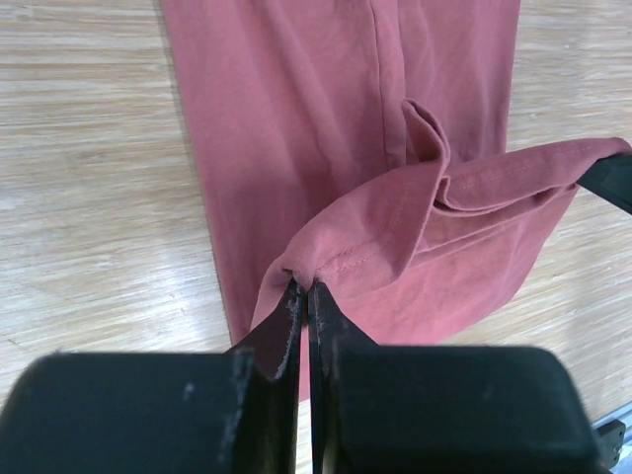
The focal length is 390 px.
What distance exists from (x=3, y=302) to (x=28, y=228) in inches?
1.55

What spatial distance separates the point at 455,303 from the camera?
0.902ft

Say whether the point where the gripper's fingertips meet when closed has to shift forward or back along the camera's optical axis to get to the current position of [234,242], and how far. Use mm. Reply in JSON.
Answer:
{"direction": "forward", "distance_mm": 76}

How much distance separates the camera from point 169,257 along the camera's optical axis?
21.5 centimetres

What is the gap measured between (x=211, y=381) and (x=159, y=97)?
194 millimetres

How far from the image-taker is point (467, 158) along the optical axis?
0.28 m

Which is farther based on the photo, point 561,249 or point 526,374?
point 561,249

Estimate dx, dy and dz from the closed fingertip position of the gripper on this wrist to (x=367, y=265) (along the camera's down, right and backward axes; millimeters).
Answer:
(-6, 26, -27)

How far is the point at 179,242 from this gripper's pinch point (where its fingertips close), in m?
0.10

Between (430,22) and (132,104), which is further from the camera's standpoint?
(430,22)

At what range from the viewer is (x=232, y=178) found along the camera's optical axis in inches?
8.49

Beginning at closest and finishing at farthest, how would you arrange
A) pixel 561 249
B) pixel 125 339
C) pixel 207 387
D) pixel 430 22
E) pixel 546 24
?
pixel 207 387, pixel 125 339, pixel 430 22, pixel 546 24, pixel 561 249

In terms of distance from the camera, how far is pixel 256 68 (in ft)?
0.68

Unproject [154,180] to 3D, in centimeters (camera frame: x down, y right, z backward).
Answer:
(-3.1, -8.5, -20.2)

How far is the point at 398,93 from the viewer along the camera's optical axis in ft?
0.78

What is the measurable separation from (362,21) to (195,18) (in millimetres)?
93

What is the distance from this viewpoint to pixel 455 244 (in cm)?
22.5

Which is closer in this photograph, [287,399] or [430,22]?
[287,399]

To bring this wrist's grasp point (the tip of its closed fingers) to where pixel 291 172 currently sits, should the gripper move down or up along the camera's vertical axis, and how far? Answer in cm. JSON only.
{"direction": "up", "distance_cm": 5.8}

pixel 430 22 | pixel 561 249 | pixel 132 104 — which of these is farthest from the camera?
pixel 561 249

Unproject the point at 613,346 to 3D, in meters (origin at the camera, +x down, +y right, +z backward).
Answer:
(0.124, 0.344, -0.444)

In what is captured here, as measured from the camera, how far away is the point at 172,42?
7.41 inches

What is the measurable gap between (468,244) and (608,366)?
1.220 feet

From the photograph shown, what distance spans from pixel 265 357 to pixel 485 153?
26.0 centimetres

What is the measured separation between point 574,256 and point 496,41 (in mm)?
223

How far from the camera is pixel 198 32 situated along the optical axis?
192 mm

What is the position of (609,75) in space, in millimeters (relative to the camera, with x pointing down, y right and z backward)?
(-138, 247, -323)
